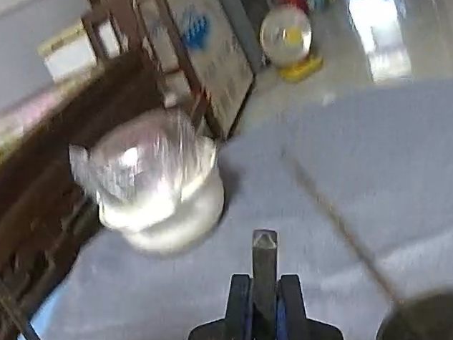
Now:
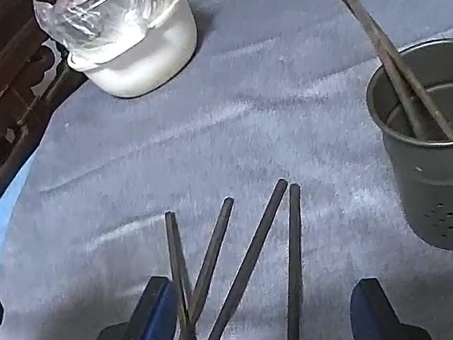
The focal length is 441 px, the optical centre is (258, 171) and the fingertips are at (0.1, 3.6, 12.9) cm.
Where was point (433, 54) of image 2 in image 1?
[437, 305]
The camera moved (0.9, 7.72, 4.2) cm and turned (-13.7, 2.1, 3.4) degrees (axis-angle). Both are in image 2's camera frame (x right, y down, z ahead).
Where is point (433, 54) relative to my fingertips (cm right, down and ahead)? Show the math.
Same point in image 1: (437, 305)
Lens distortion: too large to triangulate
Estimated depth ≈ 23.0 cm
Right of the camera ≈ 9.9 cm
Down from the camera ≈ -6.6 cm
From the fingertips = (right, down, depth) − fingertips = (9.9, -6.6, 23.0) − (0.1, 3.6, 12.9) = (9.8, -10.2, 10.1) cm
Between the fingers? no
